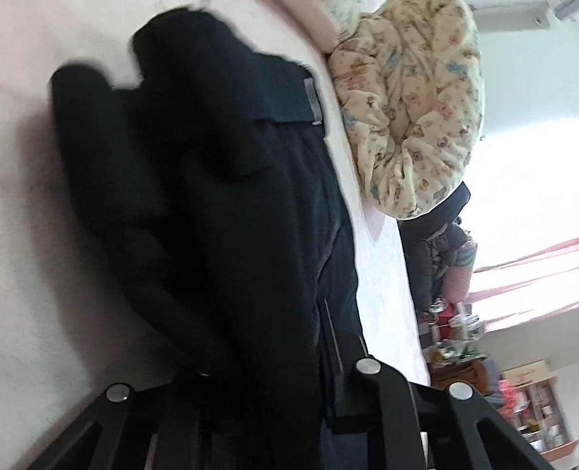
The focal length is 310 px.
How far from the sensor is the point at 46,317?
0.201 feet

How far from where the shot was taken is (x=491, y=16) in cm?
160.3

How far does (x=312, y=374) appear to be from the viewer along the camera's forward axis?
7.5 centimetres

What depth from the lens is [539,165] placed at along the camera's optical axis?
6.013 ft

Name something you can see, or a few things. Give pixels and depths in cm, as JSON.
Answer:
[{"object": "black pants", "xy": [212, 188], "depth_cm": 7.3}]

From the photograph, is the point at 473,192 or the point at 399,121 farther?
the point at 473,192

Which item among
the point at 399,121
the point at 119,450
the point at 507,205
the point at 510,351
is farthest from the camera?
the point at 510,351

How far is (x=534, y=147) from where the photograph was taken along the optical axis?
5.968 ft

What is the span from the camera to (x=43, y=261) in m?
0.063

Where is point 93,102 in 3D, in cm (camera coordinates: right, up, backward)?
(-5.0, 3.4, -6.1)

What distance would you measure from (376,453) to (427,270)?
177.8cm

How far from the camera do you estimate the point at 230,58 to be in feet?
0.235

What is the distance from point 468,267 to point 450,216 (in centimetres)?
37.5

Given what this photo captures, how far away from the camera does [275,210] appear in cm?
7.9

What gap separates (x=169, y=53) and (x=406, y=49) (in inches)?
25.26

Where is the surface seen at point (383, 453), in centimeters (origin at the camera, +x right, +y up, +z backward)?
(1.9, -4.4, -4.8)

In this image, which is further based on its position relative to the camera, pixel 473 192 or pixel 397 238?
pixel 473 192

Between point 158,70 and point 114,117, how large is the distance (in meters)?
0.018
